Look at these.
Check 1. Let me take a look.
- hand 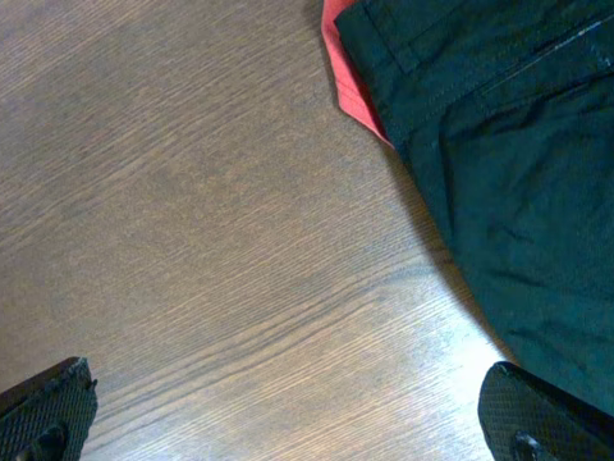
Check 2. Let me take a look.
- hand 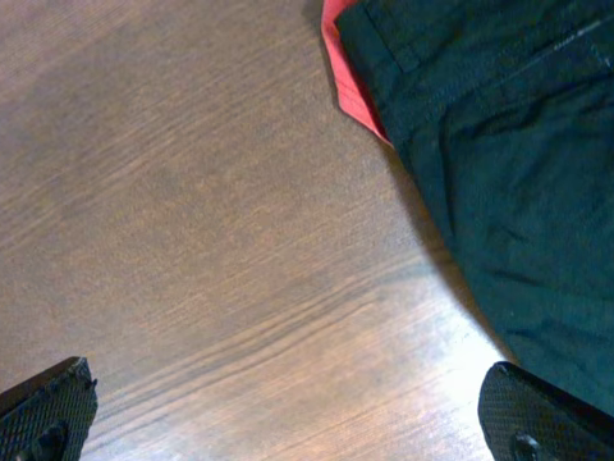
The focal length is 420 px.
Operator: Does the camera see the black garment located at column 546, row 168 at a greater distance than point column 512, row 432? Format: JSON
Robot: {"answer": true}
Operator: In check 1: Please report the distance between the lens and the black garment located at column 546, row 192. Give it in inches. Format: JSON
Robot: {"answer_in": 10.7}
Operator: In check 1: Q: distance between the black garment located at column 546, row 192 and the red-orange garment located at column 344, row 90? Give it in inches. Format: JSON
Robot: {"answer_in": 5.9}
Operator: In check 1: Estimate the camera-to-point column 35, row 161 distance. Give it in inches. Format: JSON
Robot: {"answer_in": 12.2}
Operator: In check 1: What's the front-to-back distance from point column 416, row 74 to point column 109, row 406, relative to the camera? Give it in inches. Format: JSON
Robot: {"answer_in": 2.0}
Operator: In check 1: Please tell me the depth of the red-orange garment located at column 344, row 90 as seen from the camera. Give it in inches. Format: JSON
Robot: {"answer_in": 11.7}
